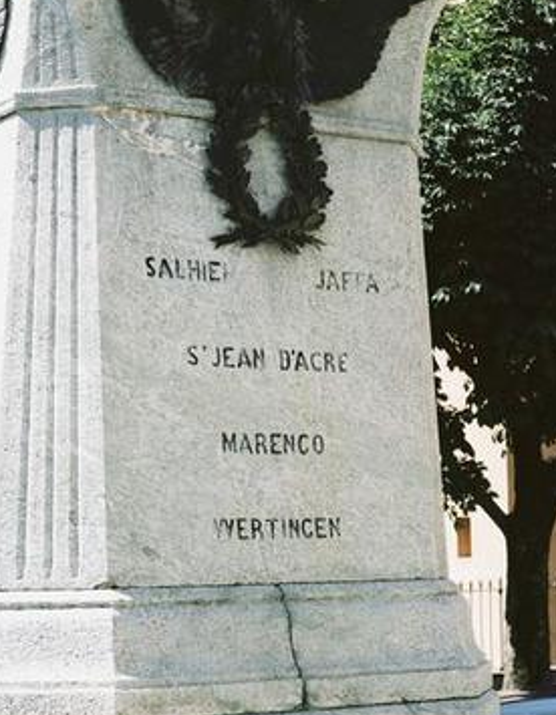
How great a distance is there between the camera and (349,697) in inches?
216

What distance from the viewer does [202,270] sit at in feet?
18.7

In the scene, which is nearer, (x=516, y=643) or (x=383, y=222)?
(x=383, y=222)

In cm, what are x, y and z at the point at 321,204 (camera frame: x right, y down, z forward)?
(15, -52, 595)

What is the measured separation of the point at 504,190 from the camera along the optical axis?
1896cm

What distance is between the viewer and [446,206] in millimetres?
18964

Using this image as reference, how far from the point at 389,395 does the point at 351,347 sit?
0.22 m

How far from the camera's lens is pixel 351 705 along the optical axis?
5499 mm

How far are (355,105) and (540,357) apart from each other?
44.6ft

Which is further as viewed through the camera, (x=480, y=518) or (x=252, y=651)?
(x=480, y=518)

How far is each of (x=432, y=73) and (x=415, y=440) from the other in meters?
14.2

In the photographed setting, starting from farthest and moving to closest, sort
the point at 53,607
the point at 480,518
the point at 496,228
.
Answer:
1. the point at 480,518
2. the point at 496,228
3. the point at 53,607

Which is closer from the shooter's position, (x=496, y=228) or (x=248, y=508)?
(x=248, y=508)

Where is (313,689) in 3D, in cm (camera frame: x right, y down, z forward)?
(11, 103, 542)

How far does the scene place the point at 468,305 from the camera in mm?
18982

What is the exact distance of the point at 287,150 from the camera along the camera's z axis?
591 centimetres

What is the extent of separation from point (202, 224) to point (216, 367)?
0.48 meters

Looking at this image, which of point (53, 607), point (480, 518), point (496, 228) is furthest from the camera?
point (480, 518)

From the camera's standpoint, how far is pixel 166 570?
5.41m

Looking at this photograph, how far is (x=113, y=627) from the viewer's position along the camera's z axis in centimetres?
518

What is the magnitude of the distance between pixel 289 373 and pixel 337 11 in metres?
1.32

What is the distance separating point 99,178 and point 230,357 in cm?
72

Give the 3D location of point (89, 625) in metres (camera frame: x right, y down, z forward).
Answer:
(-0.56, 0.80, 5.19)
